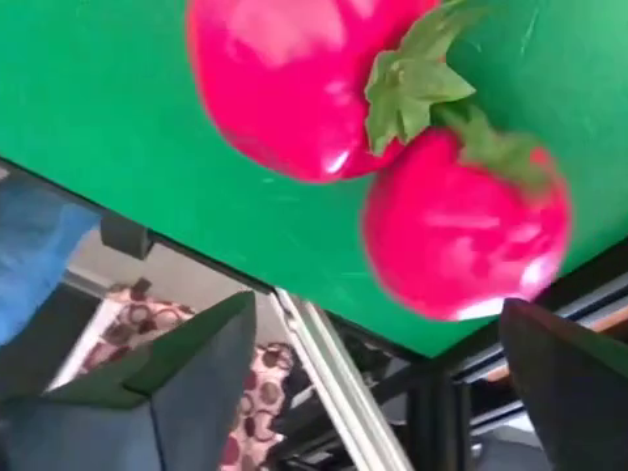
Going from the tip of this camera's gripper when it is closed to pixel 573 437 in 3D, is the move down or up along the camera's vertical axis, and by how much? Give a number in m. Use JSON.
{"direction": "down", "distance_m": 0.019}

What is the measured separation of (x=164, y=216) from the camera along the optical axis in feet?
0.730

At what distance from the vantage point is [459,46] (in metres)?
0.134

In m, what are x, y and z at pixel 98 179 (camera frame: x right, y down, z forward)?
(-0.105, -0.027, 0.214)

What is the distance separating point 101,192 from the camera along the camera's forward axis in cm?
22.1

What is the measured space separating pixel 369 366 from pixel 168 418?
0.227m

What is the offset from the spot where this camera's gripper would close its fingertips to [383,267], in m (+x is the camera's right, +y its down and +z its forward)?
(0.004, -0.009, 0.023)

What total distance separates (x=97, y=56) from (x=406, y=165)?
12.8 cm

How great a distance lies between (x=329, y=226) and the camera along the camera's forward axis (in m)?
0.204

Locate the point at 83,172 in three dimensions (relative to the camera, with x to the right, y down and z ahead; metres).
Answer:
(-0.112, -0.031, 0.213)

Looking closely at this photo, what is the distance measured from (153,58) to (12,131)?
0.091m

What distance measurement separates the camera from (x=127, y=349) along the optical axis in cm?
164.7

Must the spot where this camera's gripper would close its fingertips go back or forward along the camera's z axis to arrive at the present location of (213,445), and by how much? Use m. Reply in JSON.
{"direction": "back", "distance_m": 0.027}

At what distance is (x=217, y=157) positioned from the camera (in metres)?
0.189

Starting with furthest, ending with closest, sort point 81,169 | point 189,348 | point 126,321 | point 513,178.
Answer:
point 126,321 → point 81,169 → point 513,178 → point 189,348

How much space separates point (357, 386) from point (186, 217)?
0.436 ft

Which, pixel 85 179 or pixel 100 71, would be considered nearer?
pixel 100 71

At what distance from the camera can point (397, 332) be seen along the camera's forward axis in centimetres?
25.2

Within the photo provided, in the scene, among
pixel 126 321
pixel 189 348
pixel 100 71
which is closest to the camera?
pixel 189 348

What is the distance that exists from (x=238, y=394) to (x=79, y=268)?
6.055 feet

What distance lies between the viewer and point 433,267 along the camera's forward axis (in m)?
0.119

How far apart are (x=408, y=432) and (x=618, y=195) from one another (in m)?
0.175

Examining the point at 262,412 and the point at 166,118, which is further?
the point at 262,412

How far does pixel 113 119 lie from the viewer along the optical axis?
0.187 meters

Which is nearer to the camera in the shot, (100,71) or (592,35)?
(592,35)

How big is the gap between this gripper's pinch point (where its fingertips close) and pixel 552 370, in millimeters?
41

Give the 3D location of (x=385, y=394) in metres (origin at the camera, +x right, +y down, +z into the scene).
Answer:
(0.047, 0.105, 0.277)
